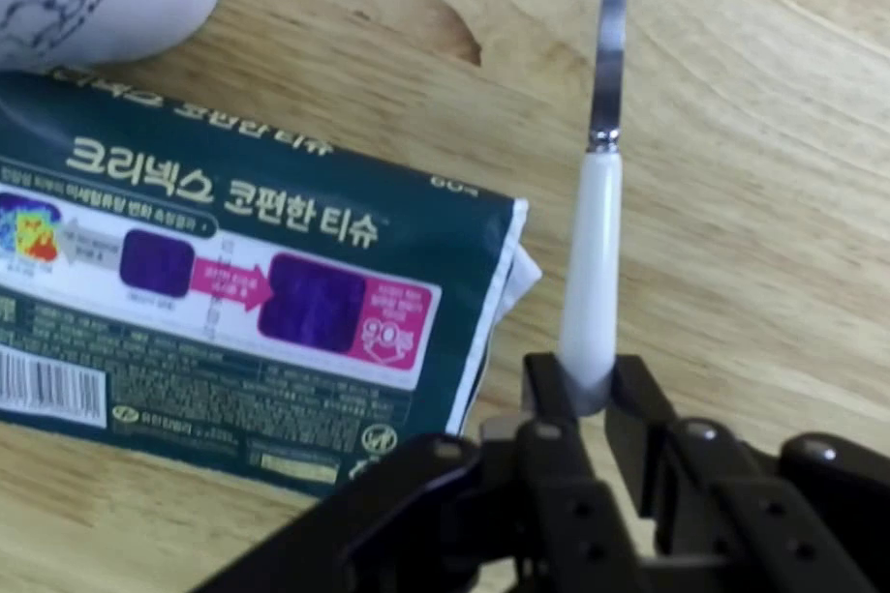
> Please estimate the real-world length of the white handle near (592, 289), taking its longest visible dimension.
A: 0.184 m B: 0.104 m C: 0.059 m
C
> Give your best guess for how wide the white handle near (592, 289) is. Report lengths in metres.
0.011 m
> I want to know how far the white handle near (592, 289) is from the dark green packet near (230, 284).
A: 0.263 m B: 0.105 m C: 0.417 m D: 0.166 m
B
